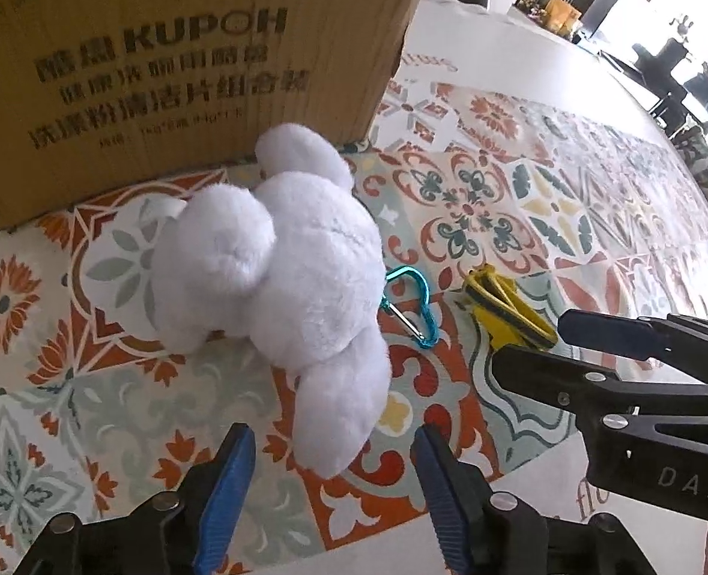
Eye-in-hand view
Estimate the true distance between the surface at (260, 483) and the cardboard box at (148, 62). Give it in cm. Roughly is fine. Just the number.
18

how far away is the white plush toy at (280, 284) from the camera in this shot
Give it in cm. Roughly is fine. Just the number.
12

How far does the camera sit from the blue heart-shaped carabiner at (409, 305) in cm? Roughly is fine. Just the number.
18

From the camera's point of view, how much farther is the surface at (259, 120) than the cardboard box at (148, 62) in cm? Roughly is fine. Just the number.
6

